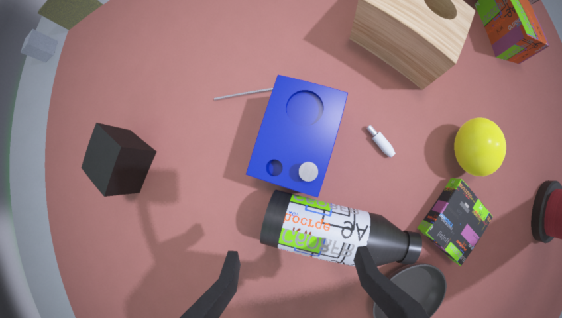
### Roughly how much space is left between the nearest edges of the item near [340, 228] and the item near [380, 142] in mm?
54

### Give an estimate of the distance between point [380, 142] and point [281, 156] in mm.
95

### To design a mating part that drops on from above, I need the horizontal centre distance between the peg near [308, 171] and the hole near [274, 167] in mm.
25

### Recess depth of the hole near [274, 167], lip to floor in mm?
11

